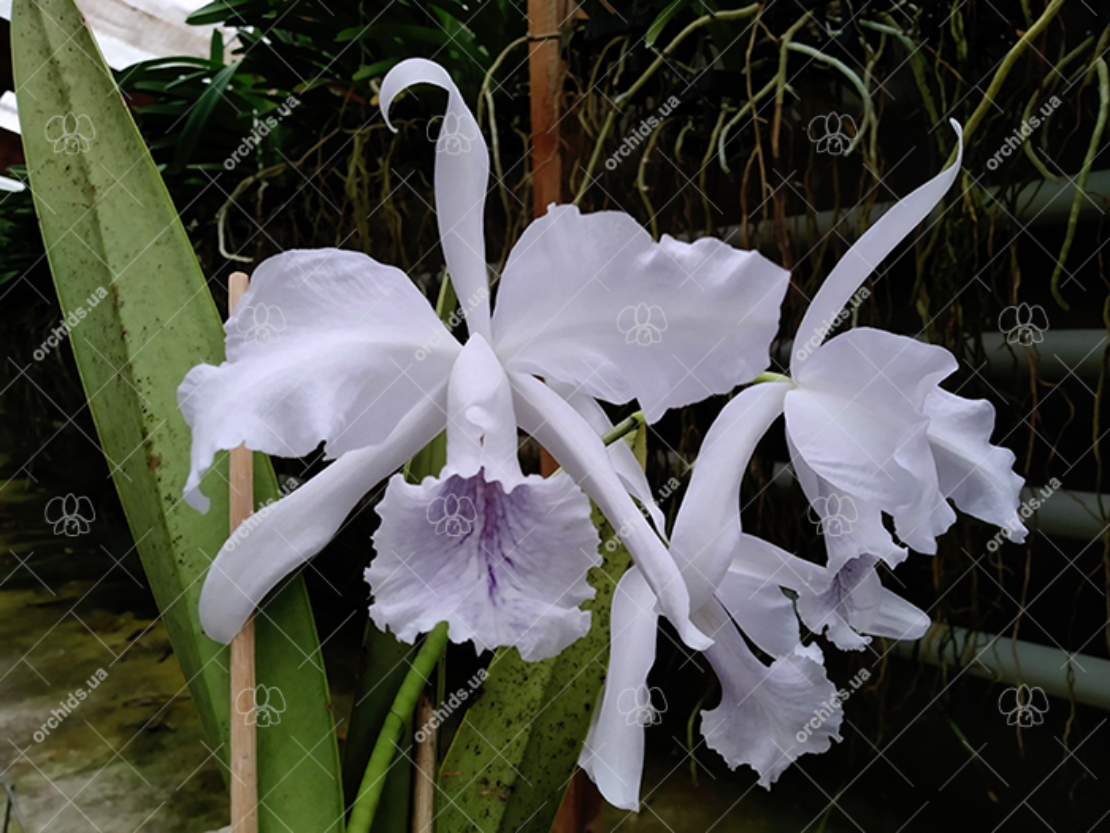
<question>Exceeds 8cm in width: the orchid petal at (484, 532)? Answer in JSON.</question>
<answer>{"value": false}</answer>
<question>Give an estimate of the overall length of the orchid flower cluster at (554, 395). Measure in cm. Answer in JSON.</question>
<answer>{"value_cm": 24.2}</answer>
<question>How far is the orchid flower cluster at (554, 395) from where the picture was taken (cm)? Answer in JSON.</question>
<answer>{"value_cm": 28.1}</answer>
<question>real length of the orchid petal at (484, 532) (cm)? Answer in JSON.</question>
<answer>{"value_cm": 8.5}</answer>
